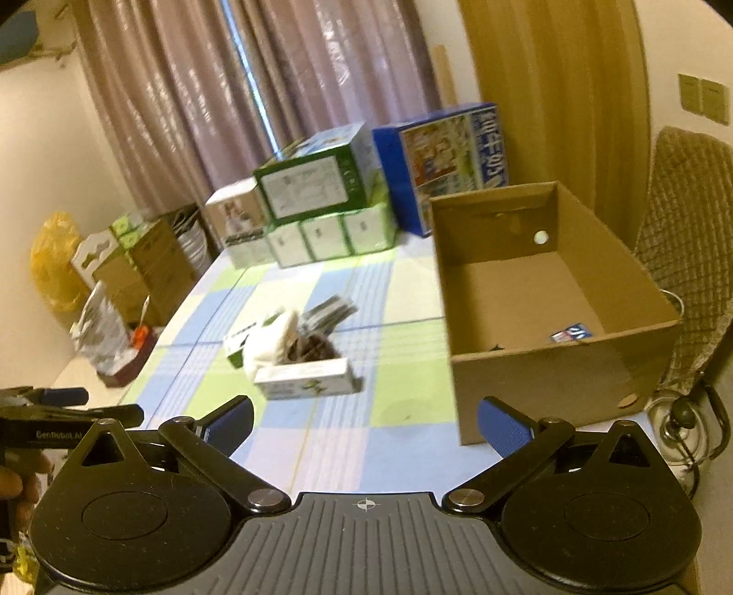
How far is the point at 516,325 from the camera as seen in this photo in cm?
42.8

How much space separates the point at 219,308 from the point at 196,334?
78 mm

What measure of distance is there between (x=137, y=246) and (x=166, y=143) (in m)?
0.753

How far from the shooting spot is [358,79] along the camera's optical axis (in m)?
1.266

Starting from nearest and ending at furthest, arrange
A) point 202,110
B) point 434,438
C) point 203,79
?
point 434,438 < point 203,79 < point 202,110

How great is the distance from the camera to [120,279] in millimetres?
1146

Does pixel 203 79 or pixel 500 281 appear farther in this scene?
pixel 203 79

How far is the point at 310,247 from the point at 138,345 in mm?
874

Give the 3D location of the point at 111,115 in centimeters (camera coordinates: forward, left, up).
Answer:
(134.1, 150.6, 119.7)

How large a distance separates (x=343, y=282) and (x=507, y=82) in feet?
1.971

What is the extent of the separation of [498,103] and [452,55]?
0.287 metres

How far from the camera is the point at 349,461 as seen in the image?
13.51 inches

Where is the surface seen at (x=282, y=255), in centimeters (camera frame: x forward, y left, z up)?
(70.4, 17.5, 13.0)

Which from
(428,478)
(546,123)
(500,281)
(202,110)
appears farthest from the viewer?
(202,110)

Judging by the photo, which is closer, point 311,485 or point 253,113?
point 311,485

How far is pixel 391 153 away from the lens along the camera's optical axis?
1.917 ft

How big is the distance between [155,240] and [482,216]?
1374 millimetres

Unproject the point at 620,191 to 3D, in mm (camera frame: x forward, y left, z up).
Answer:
(723, -717, 354)

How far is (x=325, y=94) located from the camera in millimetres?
1332

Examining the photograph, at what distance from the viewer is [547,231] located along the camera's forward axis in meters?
0.499

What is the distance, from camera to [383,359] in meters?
0.453

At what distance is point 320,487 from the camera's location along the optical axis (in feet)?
1.065
